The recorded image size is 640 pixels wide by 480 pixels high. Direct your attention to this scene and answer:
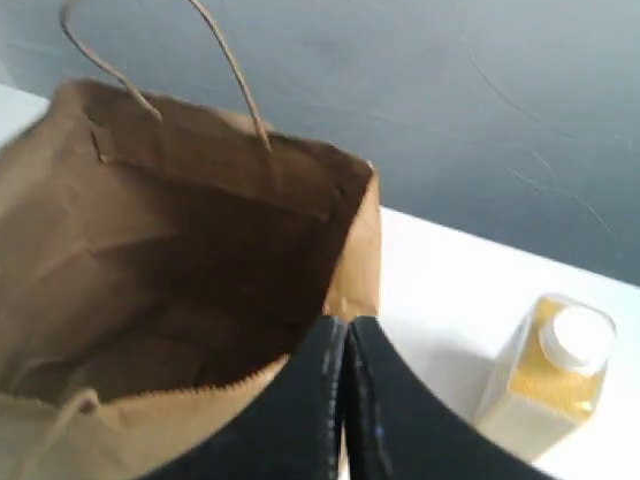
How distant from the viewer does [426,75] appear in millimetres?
723

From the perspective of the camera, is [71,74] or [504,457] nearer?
[504,457]

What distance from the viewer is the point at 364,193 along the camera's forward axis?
0.944ft

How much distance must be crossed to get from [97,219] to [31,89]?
0.838 m

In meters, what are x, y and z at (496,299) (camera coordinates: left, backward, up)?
(-0.166, -0.532, -0.056)

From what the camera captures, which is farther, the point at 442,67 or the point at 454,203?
the point at 454,203

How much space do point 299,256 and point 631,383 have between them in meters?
0.317

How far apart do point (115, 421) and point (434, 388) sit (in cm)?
33.3

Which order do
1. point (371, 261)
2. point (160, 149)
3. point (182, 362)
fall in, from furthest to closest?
point (182, 362) > point (160, 149) > point (371, 261)

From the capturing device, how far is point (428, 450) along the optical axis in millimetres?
67

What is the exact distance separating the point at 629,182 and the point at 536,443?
19.03 inches

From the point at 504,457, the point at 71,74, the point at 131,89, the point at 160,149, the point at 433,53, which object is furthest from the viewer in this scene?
the point at 71,74

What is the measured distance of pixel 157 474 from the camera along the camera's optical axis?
6.1cm

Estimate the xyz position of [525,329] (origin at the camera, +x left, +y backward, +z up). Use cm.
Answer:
(-13.7, -37.8, -6.0)

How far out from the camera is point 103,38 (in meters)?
0.892

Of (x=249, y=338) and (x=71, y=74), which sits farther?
(x=71, y=74)

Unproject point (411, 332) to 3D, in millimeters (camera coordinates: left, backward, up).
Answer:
(-83, -512, -83)

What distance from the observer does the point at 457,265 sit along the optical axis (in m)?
0.553

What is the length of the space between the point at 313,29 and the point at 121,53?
0.352 meters

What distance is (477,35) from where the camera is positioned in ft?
2.139

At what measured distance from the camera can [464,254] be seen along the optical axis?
56.0 cm

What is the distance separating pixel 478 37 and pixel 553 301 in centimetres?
39.5

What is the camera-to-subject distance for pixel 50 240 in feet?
1.230
